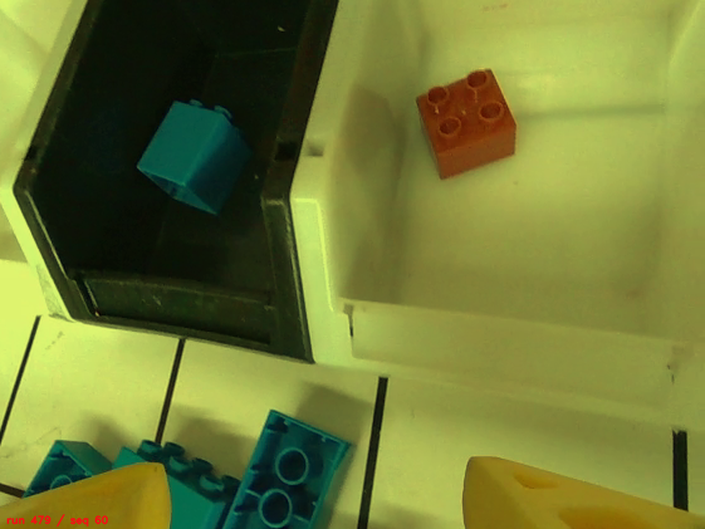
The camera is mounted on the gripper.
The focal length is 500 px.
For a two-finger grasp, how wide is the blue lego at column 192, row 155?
Approx. 4.4 cm.

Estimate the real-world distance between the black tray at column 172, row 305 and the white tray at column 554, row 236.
Approx. 15.2 cm.

